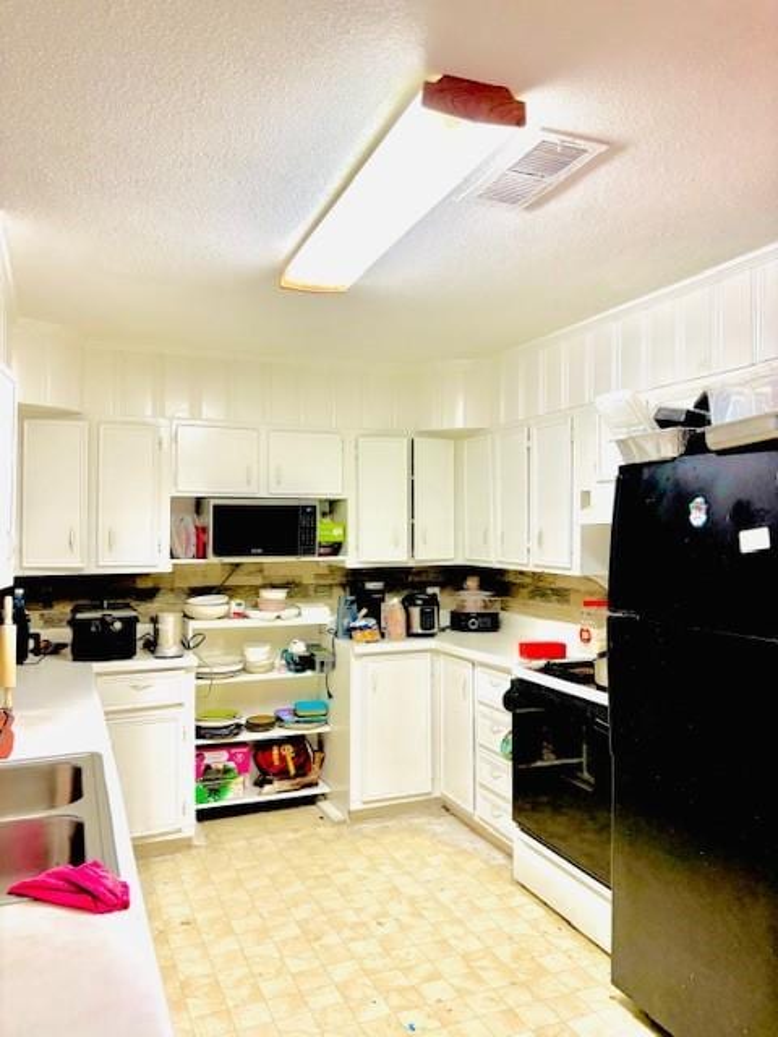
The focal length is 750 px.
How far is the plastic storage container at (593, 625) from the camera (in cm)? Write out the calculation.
Endpoints: (598, 597), (596, 654)
Actual size ≈ 28.7 cm
Size in the image = √((598 − 596)² + (654 − 597)²) = 57 px
Distance = focal length × actual size ÷ size in the image = 750 × 28.7 ÷ 57 = 377.6 cm
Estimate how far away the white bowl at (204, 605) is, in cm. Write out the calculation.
Endpoints: (183, 609), (230, 605)
Actual size ≈ 25.1 cm
Size in the image = √((230 − 183)² + (609 − 605)²) = 47 px
Distance = focal length × actual size ÷ size in the image = 750 × 25.1 ÷ 47 = 400.5 cm
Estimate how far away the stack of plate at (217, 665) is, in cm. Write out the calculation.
Endpoints: (196, 666), (243, 665)
Actual size ≈ 25.6 cm
Size in the image = √((243 − 196)² + (666 − 665)²) = 47 px
Distance = focal length × actual size ÷ size in the image = 750 × 25.6 ÷ 47 = 408.5 cm
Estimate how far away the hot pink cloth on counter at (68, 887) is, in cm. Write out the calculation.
Endpoints: (10, 885), (129, 907)
Actual size ≈ 21.5 cm
Size in the image = √((129 − 10)² + (907 − 885)²) = 121 px
Distance = focal length × actual size ÷ size in the image = 750 × 21.5 ÷ 121 = 133.3 cm
